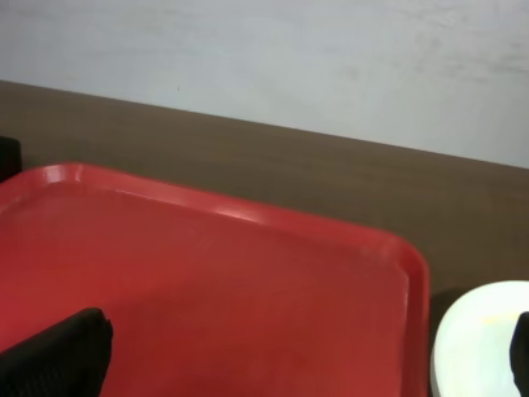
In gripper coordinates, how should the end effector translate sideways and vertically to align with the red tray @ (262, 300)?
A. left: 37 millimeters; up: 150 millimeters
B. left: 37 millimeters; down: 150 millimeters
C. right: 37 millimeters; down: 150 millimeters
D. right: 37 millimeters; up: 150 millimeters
B. left: 37 millimeters; down: 150 millimeters
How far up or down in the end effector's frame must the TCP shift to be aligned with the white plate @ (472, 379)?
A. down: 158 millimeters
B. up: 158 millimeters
A. down: 158 millimeters
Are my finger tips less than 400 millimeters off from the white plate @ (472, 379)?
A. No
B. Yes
B. Yes
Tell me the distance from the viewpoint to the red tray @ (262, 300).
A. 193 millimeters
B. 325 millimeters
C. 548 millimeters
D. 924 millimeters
B. 325 millimeters
